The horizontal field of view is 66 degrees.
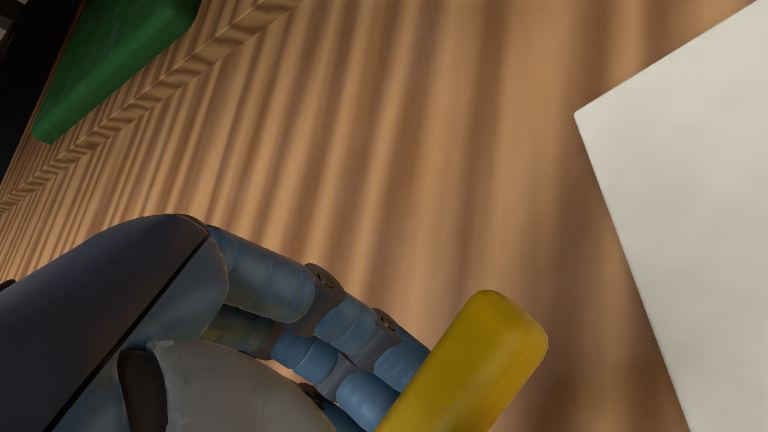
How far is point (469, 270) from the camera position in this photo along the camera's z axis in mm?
234

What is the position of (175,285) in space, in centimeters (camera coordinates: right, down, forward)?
(-3.3, 1.1, 9.5)

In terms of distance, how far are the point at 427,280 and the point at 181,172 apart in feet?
1.045

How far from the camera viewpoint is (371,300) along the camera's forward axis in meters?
0.268

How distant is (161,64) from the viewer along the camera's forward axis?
68.9 cm

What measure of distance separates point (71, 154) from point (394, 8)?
0.718 metres

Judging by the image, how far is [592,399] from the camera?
0.180 metres

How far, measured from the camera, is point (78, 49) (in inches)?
36.81

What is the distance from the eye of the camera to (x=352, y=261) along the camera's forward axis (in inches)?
11.36

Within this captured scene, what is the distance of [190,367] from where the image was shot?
0.077 meters

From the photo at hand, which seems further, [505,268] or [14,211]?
[14,211]

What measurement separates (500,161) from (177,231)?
162 mm

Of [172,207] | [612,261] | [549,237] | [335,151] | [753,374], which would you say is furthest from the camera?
[172,207]

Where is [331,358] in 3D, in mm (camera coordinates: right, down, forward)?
(-14, 38, 159)

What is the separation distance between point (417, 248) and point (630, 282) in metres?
0.097

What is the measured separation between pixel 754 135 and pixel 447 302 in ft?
0.389

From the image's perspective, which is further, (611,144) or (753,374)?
(611,144)

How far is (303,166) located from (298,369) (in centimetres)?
21.3

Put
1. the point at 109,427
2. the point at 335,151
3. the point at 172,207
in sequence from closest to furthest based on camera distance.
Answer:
the point at 109,427 → the point at 335,151 → the point at 172,207

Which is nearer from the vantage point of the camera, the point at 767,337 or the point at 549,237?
the point at 767,337

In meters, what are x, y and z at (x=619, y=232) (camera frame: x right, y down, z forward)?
(0.075, 0.005, 0.190)

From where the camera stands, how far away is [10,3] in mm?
1954

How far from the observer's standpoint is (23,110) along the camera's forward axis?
1.423m
